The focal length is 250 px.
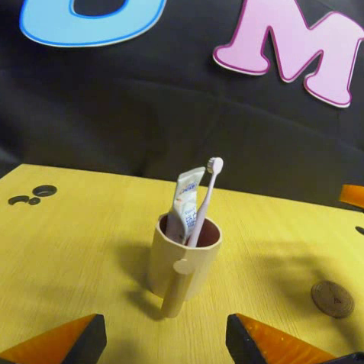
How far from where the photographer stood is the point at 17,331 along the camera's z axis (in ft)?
0.54

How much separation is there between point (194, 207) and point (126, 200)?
24.2 centimetres

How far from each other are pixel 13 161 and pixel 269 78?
2.045 ft

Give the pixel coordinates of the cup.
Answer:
[182, 259]

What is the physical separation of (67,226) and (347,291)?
501 mm

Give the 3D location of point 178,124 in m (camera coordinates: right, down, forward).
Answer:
(-0.005, -0.135, 0.493)

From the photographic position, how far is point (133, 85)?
433 mm

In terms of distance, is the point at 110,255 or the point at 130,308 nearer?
the point at 130,308

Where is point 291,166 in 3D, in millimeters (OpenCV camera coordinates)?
(271, -49, 562)

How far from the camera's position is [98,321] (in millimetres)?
119

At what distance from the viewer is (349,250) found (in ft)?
1.47

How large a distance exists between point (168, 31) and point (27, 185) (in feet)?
1.47

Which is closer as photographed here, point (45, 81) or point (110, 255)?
point (110, 255)

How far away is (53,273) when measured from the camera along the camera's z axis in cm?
25.8

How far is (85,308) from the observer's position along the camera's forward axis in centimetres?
22.2

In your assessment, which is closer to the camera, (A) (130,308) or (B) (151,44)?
(A) (130,308)

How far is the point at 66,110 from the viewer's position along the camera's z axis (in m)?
0.45

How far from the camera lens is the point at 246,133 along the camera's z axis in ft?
1.66
